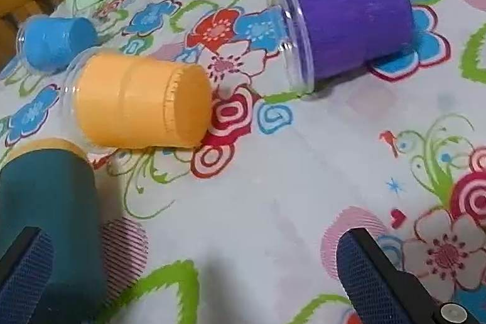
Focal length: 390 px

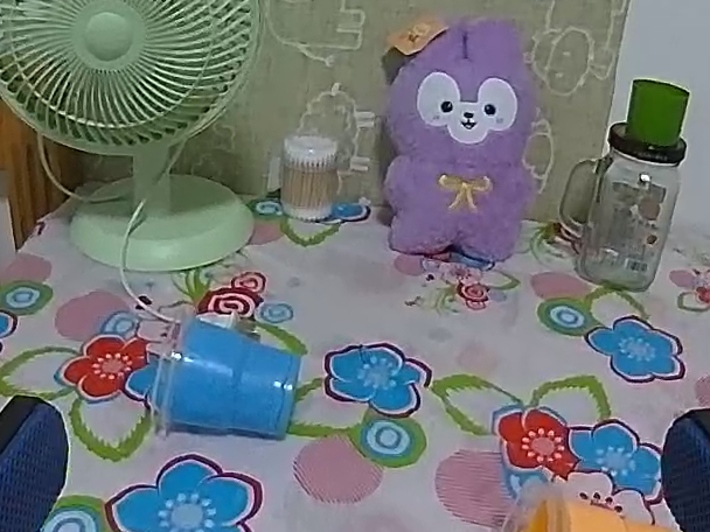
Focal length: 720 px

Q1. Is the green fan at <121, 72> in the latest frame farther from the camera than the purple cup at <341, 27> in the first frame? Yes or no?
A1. yes

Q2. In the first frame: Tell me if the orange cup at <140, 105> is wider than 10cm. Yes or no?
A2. no

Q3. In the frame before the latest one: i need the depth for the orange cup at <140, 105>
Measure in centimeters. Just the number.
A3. 22.4

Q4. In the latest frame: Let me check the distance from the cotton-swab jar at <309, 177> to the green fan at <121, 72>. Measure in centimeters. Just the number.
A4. 25.7

